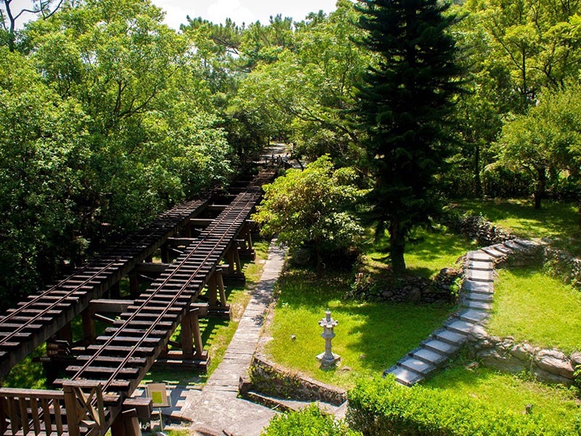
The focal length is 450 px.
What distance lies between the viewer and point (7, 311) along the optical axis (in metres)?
11.2

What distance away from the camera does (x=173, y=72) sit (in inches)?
770

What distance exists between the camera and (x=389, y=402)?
7.78 metres

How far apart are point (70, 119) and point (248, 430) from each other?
11.3 m

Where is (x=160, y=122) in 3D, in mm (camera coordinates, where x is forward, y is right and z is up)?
(18703, -5378, 3940)

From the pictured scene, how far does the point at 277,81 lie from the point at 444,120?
9.16 metres

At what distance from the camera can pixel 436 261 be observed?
16.4 meters

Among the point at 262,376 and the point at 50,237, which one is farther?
the point at 50,237

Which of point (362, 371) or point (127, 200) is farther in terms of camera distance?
point (127, 200)

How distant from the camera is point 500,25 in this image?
2275 cm

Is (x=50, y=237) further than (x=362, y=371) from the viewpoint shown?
Yes

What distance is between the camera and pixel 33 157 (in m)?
13.6

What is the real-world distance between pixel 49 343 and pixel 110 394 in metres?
6.06

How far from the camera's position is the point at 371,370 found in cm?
1080

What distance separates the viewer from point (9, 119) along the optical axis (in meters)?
13.1

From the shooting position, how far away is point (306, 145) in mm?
22062

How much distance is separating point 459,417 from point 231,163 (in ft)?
79.0

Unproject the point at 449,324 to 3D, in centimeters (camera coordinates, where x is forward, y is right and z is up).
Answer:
(1177, 412, -276)

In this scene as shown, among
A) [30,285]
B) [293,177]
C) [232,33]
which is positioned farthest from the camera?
[232,33]

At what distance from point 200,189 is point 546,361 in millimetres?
19876

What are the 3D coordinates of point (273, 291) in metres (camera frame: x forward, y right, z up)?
(17.52, -0.66, -2.85)

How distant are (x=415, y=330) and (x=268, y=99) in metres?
12.9

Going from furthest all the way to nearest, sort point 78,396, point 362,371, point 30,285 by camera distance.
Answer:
point 30,285, point 362,371, point 78,396
